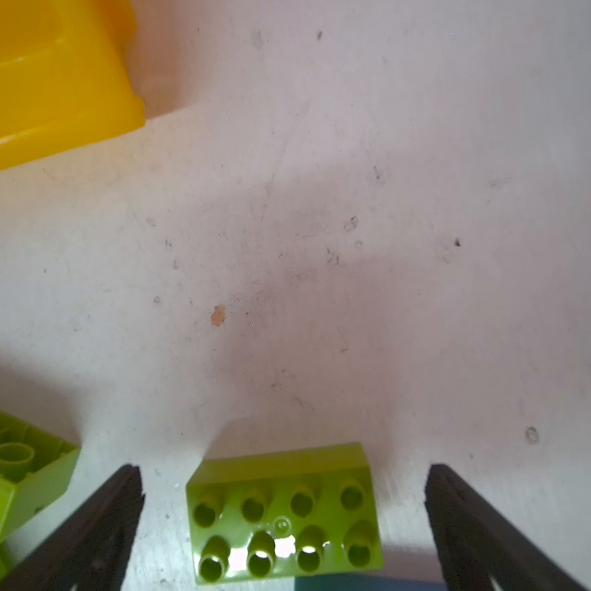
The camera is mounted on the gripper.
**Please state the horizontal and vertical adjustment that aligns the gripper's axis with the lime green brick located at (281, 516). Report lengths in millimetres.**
Right by 2 millimetres, down by 25 millimetres

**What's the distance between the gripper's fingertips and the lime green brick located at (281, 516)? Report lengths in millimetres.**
Approx. 25 millimetres

